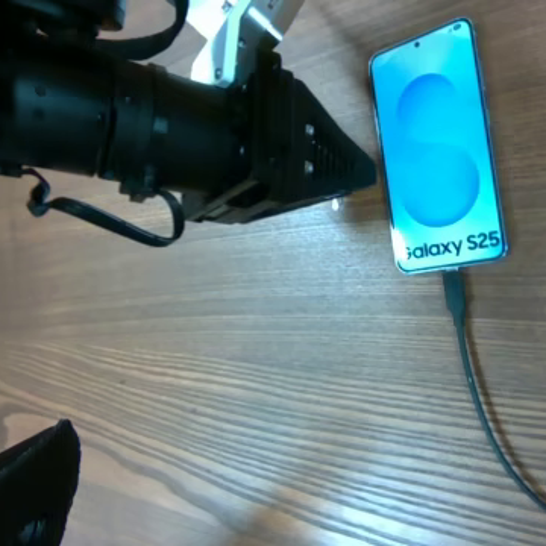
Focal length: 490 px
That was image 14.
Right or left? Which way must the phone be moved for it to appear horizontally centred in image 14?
Left.
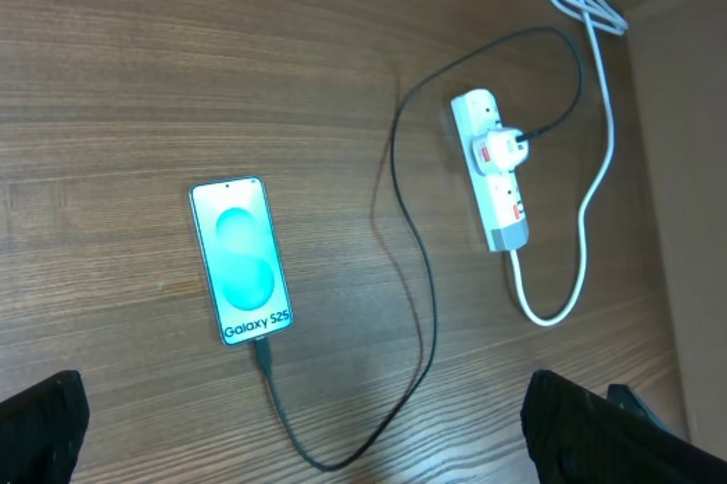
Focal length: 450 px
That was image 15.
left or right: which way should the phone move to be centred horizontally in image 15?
Right.
